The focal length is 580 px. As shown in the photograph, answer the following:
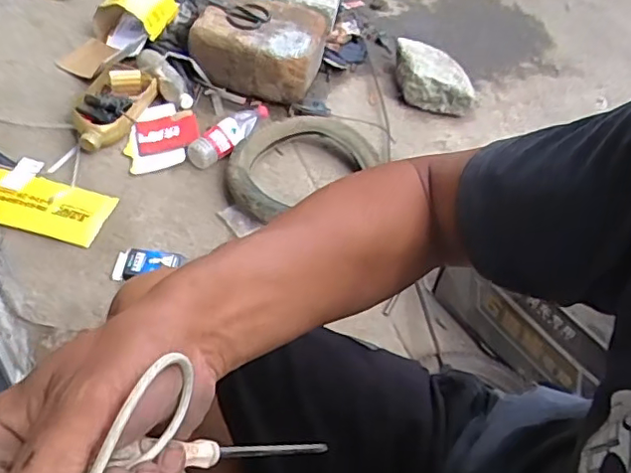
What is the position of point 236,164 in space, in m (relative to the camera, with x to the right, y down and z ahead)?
(-0.173, -0.158, 1.281)

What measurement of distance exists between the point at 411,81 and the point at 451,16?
347 millimetres

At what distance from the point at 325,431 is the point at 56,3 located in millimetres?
1547

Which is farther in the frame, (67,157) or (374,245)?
(67,157)

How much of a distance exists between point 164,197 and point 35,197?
10.72 inches

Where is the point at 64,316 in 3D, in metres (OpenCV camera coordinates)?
(-0.472, 0.150, 1.094)

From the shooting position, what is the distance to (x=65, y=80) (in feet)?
4.833

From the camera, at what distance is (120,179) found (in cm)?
128.7

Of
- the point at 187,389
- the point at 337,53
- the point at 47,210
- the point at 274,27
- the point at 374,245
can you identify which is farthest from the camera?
the point at 337,53

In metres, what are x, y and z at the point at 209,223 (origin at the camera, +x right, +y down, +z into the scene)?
(-0.231, -0.029, 1.263)

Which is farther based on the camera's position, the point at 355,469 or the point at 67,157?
the point at 67,157

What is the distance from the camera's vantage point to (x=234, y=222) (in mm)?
1259

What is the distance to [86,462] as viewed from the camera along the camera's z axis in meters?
0.234

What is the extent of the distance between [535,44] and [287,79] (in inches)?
27.42

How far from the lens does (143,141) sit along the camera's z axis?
1.376m

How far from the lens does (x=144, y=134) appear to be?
4.536 ft

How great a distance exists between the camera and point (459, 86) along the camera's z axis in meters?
1.374

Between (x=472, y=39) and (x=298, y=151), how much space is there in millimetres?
593

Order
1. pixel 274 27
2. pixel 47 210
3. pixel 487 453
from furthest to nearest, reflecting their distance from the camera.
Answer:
pixel 274 27 > pixel 47 210 > pixel 487 453

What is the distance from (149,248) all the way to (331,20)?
0.806 meters

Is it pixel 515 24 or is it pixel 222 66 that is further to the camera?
pixel 515 24

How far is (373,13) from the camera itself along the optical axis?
1.657m

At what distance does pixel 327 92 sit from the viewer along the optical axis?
4.866 feet
